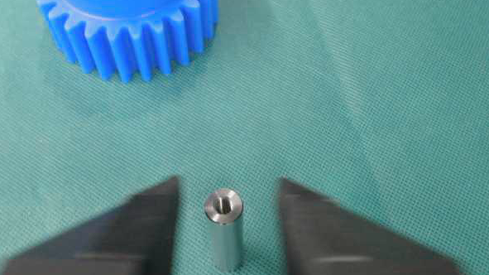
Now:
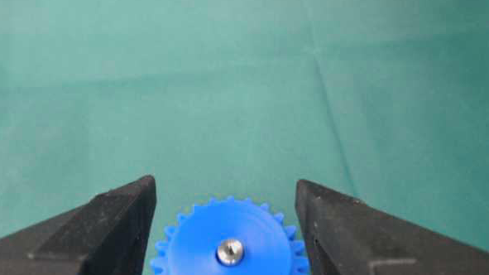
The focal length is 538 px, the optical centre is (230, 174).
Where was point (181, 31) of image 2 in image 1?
out of view
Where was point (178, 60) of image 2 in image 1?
out of view
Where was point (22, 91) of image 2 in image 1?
out of view
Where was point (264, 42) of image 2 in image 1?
out of view
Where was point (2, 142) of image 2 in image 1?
out of view
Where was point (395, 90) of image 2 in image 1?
out of view
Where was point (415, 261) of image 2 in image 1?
on the gripper
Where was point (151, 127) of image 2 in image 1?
out of view
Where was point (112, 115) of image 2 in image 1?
out of view
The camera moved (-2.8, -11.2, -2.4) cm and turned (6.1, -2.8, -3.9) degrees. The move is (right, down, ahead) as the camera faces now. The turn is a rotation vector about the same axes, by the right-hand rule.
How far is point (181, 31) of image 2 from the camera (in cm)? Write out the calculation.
Same point in image 1: out of view, so can't triangulate
Depth ≈ 39.3 cm
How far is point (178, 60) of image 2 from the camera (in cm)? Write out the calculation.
Same point in image 1: out of view, so can't triangulate
Depth ≈ 37.8 cm
